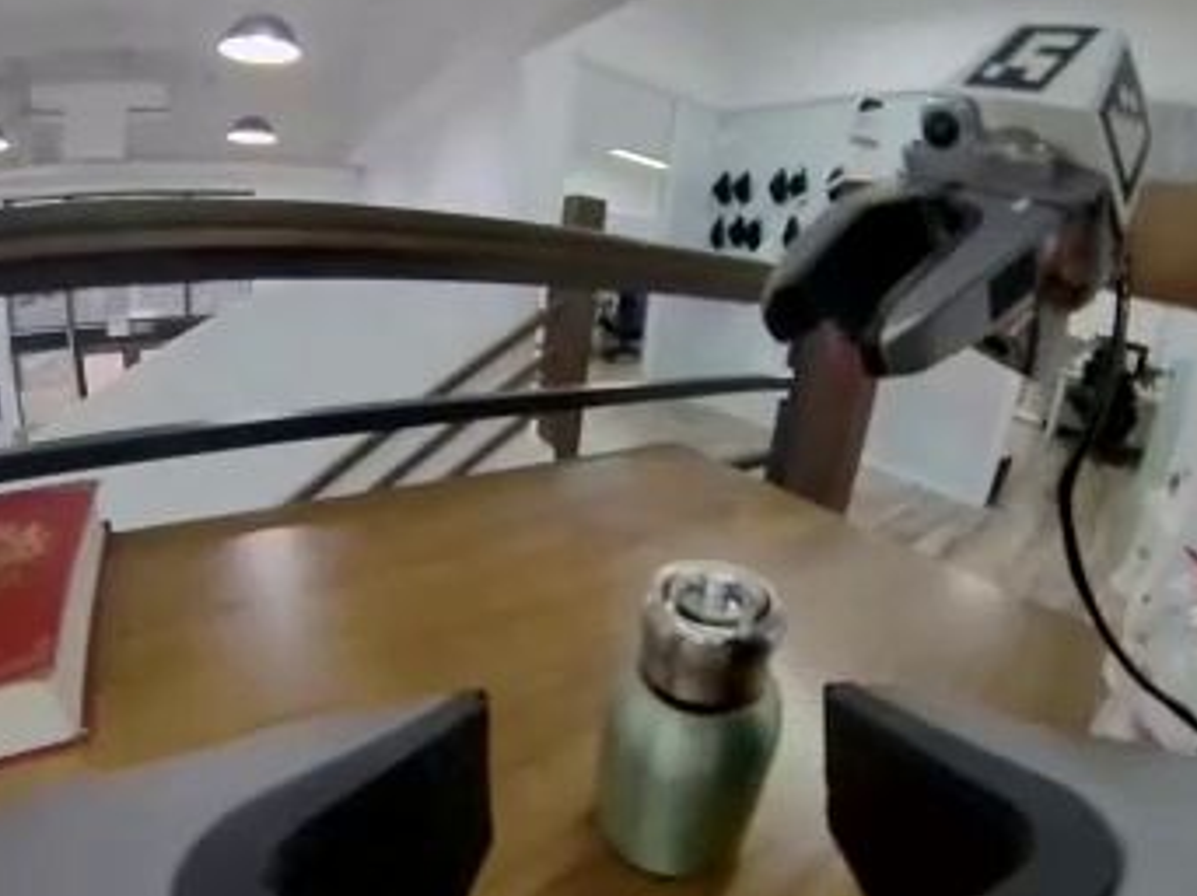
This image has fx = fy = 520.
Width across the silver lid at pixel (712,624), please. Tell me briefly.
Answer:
Around 4.7cm, I'd say.
